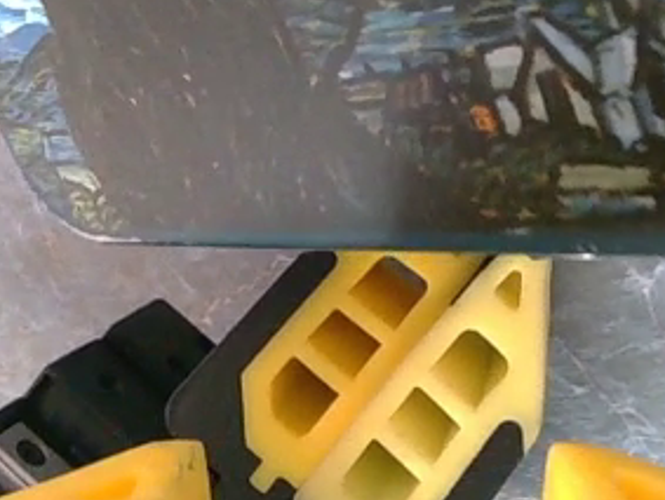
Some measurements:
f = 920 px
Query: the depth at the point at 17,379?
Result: 15.7 in, roughly.
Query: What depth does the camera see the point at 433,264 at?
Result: The camera is 6.2 in from the point at 433,264.
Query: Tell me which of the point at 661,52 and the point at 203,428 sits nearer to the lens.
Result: The point at 661,52 is the nearer one.
